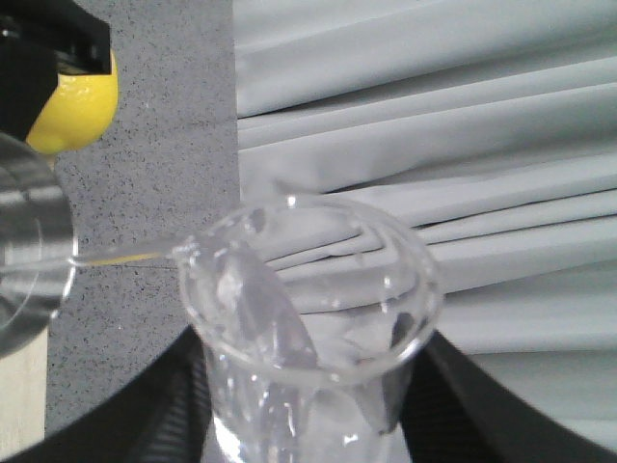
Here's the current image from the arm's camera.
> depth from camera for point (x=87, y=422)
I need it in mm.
72 millimeters
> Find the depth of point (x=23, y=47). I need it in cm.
11.7 centimeters
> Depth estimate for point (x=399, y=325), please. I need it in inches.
5.1 inches
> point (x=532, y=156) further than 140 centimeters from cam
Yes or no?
no
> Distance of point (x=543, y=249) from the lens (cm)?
50.3 centimeters
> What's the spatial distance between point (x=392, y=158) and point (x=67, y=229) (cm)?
50.2 centimeters
